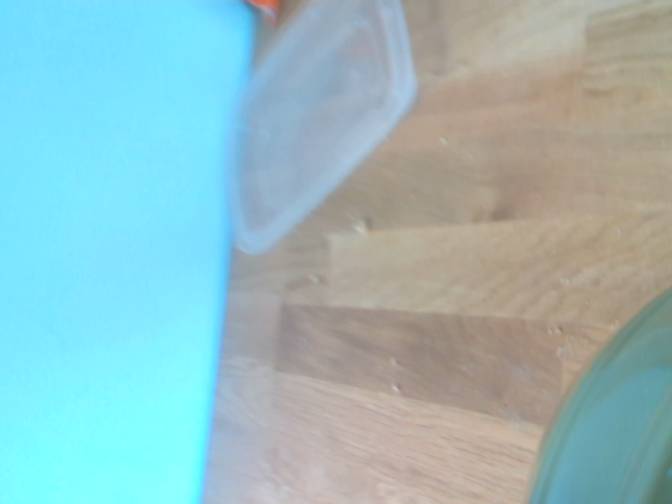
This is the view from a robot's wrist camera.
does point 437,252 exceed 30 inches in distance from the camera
No
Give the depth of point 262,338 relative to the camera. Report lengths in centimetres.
55.6 centimetres
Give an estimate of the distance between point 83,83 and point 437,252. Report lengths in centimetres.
31.6 centimetres
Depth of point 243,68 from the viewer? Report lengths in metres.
0.656 metres
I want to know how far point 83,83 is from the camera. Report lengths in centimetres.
55.7 centimetres
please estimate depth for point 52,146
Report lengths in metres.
0.539 metres
